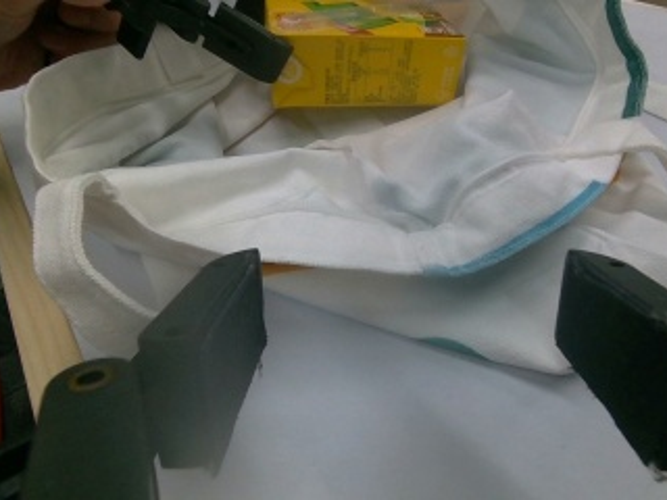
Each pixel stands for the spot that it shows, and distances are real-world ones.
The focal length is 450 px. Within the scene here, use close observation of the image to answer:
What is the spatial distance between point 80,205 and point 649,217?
0.214 meters

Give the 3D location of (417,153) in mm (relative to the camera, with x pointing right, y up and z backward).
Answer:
(35, 40, -183)

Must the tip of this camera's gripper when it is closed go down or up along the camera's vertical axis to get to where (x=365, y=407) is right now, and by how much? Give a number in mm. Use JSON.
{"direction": "down", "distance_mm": 48}

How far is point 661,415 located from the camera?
0.069m

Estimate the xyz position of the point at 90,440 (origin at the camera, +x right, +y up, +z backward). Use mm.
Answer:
(-28, -22, -55)

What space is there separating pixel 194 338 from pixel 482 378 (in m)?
0.118

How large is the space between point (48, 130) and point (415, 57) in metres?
0.185

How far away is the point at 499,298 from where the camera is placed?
6.61 inches

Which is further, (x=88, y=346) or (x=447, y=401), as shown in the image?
(x=88, y=346)

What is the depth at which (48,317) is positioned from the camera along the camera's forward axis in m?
0.208

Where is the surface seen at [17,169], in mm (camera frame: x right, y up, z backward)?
(-192, 49, -293)

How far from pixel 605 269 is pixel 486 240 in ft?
0.213

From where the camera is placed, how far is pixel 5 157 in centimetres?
30.9

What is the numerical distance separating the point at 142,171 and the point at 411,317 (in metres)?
0.122

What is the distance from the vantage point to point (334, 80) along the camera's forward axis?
0.810ft

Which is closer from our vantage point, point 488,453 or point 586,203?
point 488,453

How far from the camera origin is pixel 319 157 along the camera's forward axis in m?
0.193

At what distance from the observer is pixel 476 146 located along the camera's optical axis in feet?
0.554

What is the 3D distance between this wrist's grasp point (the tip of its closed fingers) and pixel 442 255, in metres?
0.046

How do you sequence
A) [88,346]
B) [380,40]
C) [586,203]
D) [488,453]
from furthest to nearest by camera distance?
[380,40]
[88,346]
[586,203]
[488,453]

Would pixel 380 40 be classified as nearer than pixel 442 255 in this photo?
No

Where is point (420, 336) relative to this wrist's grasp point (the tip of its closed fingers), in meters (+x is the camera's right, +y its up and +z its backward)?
(0.015, -0.026, -0.057)

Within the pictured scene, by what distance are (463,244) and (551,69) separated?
17.4 cm

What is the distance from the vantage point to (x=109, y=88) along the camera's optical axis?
25.6 cm

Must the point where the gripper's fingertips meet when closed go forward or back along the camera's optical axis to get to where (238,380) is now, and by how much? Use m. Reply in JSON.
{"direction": "back", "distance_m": 0.027}

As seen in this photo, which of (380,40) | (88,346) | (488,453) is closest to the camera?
(488,453)

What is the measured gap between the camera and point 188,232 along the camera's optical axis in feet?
0.555
